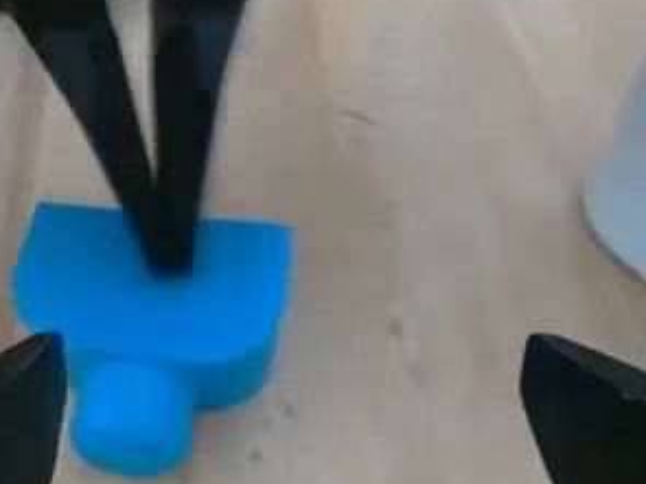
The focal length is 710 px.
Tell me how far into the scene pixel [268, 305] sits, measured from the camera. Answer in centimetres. 15.9 centimetres
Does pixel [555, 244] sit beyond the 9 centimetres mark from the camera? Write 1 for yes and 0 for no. 1
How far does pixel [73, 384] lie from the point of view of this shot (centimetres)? 15.5 centimetres
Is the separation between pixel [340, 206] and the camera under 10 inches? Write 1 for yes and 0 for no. 1
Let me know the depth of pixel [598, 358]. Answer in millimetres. 101 millimetres
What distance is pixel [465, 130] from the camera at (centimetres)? 23.1 centimetres
